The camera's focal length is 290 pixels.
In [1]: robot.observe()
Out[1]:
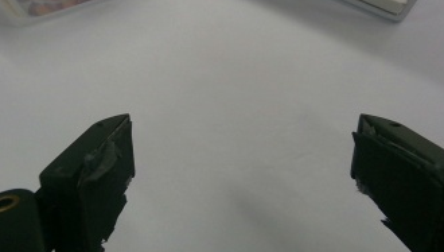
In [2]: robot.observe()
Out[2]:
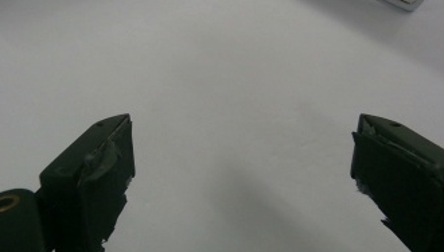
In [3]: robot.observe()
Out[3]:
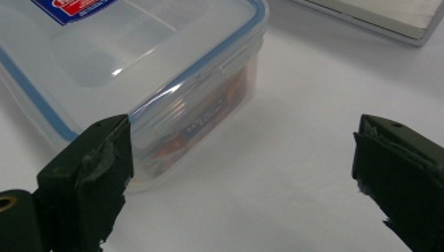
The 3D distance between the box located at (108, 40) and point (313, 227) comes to 146 millimetres.
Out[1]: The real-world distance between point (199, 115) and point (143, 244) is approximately 79 millimetres.
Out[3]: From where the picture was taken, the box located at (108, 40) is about 146 millimetres away.
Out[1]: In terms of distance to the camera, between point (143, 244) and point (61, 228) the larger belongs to point (143, 244).
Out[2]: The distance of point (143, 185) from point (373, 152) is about 108 millimetres.
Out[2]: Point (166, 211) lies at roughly 145 millimetres from the camera.
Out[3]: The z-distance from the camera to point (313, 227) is 159 millimetres.
